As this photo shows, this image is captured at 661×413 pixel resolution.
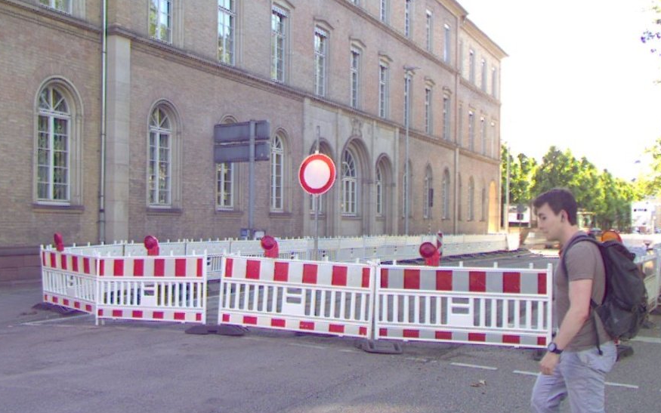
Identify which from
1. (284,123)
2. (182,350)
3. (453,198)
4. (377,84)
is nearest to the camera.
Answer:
(182,350)

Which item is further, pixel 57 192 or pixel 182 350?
pixel 57 192

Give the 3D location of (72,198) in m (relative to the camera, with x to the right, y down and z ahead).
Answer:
(-6.07, -0.19, 16.90)

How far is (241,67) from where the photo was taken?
22.8m

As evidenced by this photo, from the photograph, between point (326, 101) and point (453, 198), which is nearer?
point (326, 101)

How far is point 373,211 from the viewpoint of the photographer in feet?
113

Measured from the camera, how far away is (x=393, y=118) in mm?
35424

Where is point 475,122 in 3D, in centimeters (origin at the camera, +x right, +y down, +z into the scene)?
(945, -535, 5108)

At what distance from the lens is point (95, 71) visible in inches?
688

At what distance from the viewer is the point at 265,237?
20464mm

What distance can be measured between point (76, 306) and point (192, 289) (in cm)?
370

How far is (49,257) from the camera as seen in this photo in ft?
40.6

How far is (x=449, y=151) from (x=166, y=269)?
3538cm

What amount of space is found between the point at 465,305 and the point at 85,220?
29.1ft

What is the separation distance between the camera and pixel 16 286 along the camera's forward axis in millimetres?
14732

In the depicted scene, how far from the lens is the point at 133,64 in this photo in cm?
1829

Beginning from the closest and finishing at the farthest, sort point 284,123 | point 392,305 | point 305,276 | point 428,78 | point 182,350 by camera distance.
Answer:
point 182,350 → point 305,276 → point 392,305 → point 284,123 → point 428,78

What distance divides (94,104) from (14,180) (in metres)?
3.07

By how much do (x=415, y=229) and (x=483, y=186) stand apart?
22.0 metres

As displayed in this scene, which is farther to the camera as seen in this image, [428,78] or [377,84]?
[428,78]

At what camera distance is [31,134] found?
1561cm

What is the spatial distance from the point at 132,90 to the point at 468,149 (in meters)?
34.2

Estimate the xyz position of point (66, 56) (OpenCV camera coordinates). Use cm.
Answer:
(-611, -335, 1672)
